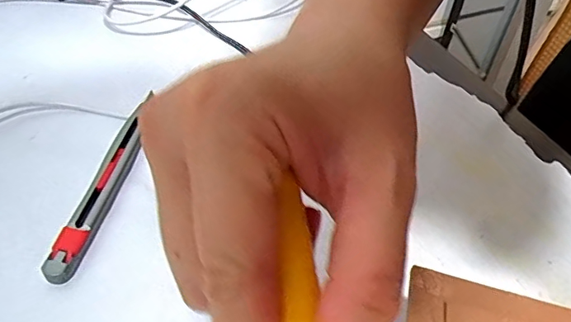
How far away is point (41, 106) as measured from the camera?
340 mm

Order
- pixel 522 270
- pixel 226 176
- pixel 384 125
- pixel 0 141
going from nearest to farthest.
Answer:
pixel 226 176 < pixel 384 125 < pixel 522 270 < pixel 0 141

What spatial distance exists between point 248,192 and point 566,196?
299 millimetres

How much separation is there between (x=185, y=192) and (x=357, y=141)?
49 mm

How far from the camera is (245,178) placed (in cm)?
11.7

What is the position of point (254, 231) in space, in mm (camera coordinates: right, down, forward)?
(-8, 17, 118)

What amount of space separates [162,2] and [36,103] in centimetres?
16.4

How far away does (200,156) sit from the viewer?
4.79 inches

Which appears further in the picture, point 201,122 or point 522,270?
point 522,270

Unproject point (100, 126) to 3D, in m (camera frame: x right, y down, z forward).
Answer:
(-0.132, -0.024, 0.344)

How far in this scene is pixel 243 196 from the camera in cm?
11.7

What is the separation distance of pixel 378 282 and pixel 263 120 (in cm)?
4.9

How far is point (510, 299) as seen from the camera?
224 mm

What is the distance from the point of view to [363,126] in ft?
0.44

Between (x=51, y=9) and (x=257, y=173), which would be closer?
(x=257, y=173)

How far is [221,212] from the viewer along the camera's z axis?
0.381ft

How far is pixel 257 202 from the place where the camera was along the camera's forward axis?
11.8 cm

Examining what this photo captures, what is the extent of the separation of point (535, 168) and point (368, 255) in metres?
0.28

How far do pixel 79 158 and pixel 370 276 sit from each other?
270mm

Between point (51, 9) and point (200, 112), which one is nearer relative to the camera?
point (200, 112)

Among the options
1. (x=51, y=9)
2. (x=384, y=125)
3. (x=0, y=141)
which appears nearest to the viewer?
(x=384, y=125)

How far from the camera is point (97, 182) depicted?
295 mm

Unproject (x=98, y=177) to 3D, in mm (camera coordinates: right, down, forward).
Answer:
(-115, 10, 297)
